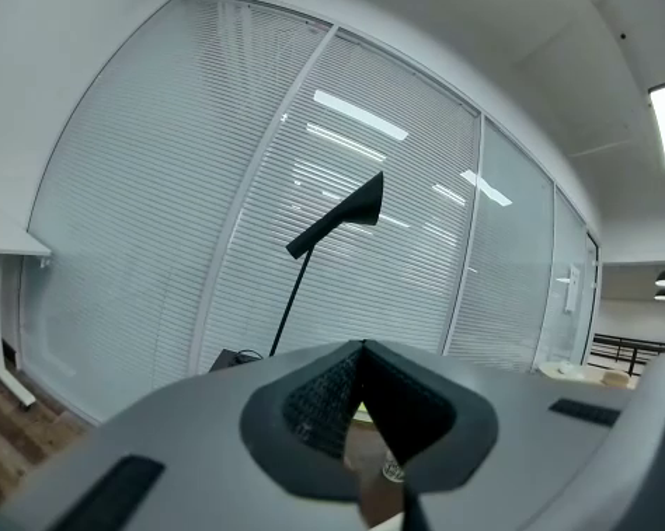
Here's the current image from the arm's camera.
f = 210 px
- depth of the spot at x=317, y=105: 30.1 inches
- nearer to lens (the spot at x=422, y=203 / the spot at x=267, y=297): The spot at x=267, y=297
- nearest to cam (the spot at x=256, y=338|the spot at x=538, y=222): The spot at x=256, y=338
- which nearer the spot at x=470, y=230 vs the spot at x=531, y=348: The spot at x=470, y=230
